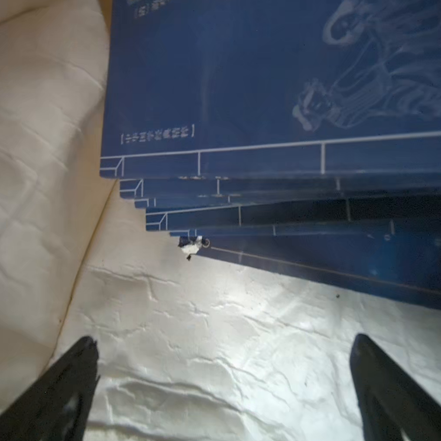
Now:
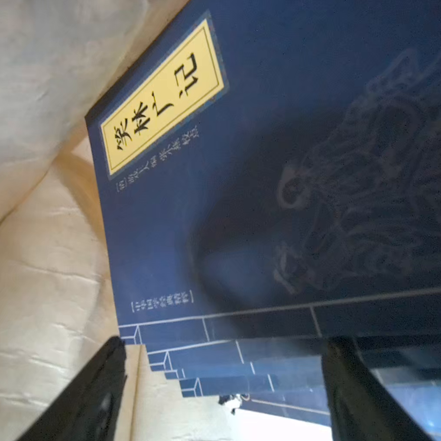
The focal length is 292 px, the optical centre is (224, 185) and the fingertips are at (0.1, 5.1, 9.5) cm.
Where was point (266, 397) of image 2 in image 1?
[227, 243]
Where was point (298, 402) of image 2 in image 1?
[257, 248]
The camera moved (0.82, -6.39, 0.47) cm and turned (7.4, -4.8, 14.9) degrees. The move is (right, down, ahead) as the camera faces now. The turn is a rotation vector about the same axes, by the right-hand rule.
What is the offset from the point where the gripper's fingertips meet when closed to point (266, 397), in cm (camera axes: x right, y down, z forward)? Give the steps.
In image 1: (227, 243)
Lens distortion: small
With the camera's turn undone = (227, 243) rotated by (-7.4, 4.8, -14.9) degrees = (272, 277)
Shift in y = 277 − 397 = -120 px
Pixels from centre = 277 − 185 = 92 px
Depth = (focal length × move down − pixels from centre × move ahead) / shift = (292 × (-6.39) − 92 × 0.47) / (-120) = (-1865.88 − 43.24) / (-120) = -1909.12 / (-120) = 15.9 cm
Right of the camera ≈ 2.3 cm
Down from the camera ≈ 10.8 cm
From the fingertips = (right, down, depth) − fingertips = (2.3, 10.8, 15.9) − (0.1, 5.1, 9.5) = (2.2, 5.7, 6.4) cm
If I closed now, would that point be between the fingertips? no
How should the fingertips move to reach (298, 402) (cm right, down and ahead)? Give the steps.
In image 1: (257, 248)
Lens distortion: small
With the camera's turn undone = (257, 248) rotated by (-7.4, 4.8, -14.9) degrees = (304, 275)
Shift in y = 275 − 402 = -127 px
Pixels from centre = 275 − 185 = 90 px
Depth = (focal length × move down − pixels from centre × move ahead) / shift = (292 × (-6.39) − 90 × 0.47) / (-127) = (-1865.88 − 42.3) / (-127) = -1908.18 / (-127) = 15.0 cm
Right of the camera ≈ 3.8 cm
Down from the camera ≈ 10.4 cm
From the fingertips = (right, down, depth) − fingertips = (3.8, 10.4, 15.0) − (0.1, 5.1, 9.5) = (3.7, 5.3, 5.5) cm
If I closed now, would that point be between the fingertips? no
